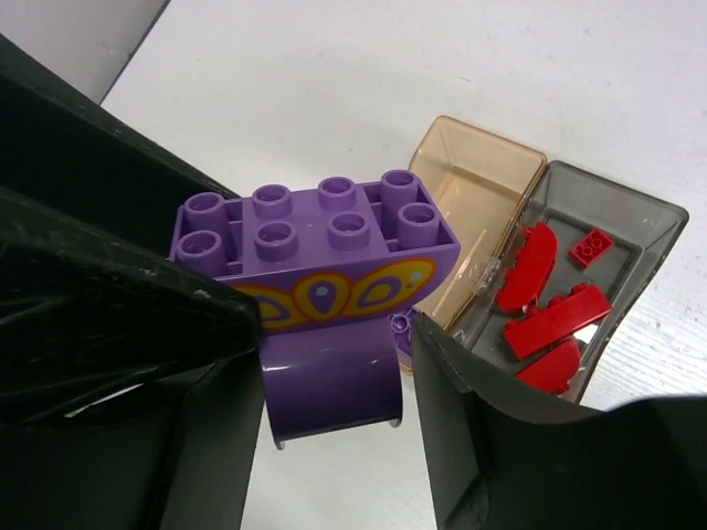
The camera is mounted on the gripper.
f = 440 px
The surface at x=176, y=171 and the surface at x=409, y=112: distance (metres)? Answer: 0.31 m or so.
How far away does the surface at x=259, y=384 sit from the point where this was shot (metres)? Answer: 0.13 m or so.
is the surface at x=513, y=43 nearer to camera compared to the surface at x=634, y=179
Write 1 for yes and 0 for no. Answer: 0
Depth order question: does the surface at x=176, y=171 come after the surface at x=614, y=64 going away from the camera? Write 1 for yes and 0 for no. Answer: 0
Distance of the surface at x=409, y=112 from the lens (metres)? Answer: Close to 0.38 m.
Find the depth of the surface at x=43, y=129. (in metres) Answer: It's roughly 0.09 m from the lens.
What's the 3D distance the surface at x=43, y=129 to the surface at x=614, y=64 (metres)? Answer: My estimate is 0.38 m.
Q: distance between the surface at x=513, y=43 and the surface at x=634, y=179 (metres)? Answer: Close to 0.15 m.
